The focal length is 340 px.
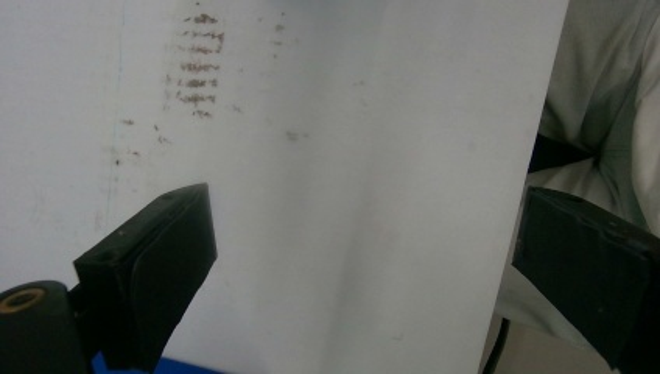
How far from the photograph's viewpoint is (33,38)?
0.831 feet

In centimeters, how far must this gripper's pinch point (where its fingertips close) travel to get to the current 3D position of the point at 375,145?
12.8

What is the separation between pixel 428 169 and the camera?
0.233 m

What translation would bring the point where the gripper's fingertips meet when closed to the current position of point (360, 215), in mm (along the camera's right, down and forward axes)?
(12, 13, 127)

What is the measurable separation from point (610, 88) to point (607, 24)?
60 mm

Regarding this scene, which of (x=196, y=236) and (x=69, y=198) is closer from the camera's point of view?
(x=196, y=236)

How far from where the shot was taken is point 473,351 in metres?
0.242

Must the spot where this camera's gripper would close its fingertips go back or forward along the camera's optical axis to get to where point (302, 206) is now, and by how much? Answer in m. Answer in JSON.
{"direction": "forward", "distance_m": 0.130}

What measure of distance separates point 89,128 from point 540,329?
0.499 m

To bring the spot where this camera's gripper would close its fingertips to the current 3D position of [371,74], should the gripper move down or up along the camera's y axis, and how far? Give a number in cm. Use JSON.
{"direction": "up", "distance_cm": 8.5}

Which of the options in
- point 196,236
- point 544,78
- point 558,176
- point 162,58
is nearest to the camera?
point 196,236

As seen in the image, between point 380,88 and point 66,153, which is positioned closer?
point 380,88

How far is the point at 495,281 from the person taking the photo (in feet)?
0.773

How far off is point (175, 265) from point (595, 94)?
41.8 centimetres

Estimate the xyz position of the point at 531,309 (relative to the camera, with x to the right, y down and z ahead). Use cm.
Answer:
(22.3, 13.5, 37.2)

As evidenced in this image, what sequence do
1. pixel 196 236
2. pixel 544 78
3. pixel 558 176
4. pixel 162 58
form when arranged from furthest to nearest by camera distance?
pixel 558 176 > pixel 162 58 > pixel 544 78 > pixel 196 236

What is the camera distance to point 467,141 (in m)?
0.229

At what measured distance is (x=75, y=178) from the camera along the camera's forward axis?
0.854 ft

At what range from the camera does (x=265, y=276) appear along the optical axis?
25.2 cm

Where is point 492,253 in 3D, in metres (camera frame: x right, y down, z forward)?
(0.113, 0.046, 0.234)

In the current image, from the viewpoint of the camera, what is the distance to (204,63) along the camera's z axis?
0.791 feet

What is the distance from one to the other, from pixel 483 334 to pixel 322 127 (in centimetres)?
18.6

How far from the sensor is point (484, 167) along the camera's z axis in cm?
22.9

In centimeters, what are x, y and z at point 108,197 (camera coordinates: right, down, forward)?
(-17.1, 0.8, 25.9)

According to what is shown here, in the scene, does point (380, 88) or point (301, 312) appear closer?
point (380, 88)

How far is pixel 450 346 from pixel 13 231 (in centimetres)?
35.3

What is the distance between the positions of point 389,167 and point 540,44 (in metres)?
0.126
